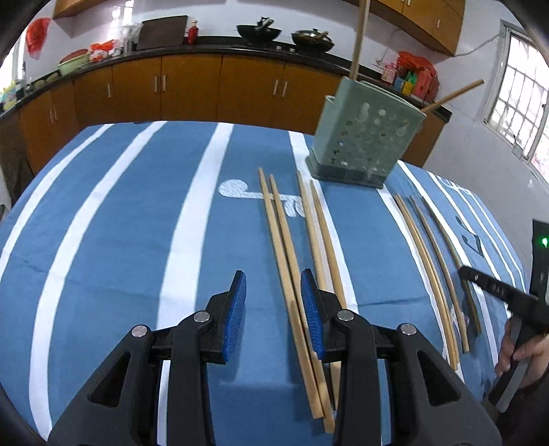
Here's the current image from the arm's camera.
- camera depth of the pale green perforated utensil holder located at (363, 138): 23.8 centimetres.
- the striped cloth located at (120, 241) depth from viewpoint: 15.7 centimetres.
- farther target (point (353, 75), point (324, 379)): Point (353, 75).
